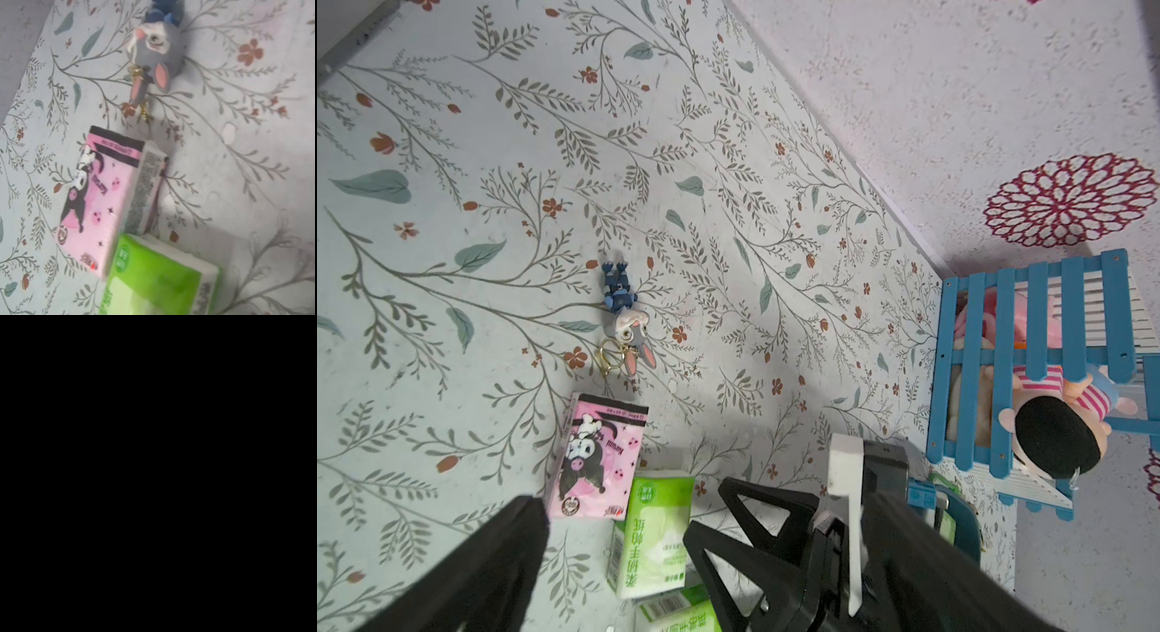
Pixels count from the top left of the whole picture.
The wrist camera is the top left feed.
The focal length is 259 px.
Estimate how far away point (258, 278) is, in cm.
11.8
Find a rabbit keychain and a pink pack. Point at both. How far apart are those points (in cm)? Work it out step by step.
Rabbit keychain: pixel (157, 45), depth ≈ 14.4 cm
Pink pack: pixel (100, 200), depth ≈ 14.3 cm
Difference across the image ≈ 8.7 cm
Depth difference = 14.4 − 14.3 = 0.1 cm
Distance = √(difference across the image² + depth difference²) = √(8.7² + 0.1²) = 8.7 cm
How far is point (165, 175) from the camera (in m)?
0.16
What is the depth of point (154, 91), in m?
0.18
